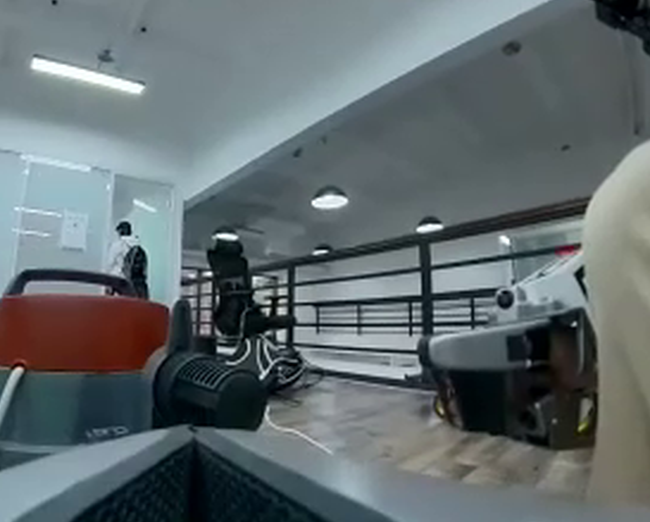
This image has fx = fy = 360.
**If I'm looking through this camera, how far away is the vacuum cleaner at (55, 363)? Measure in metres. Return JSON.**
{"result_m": 0.21}

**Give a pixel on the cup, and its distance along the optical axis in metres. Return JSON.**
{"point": null, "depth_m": null}

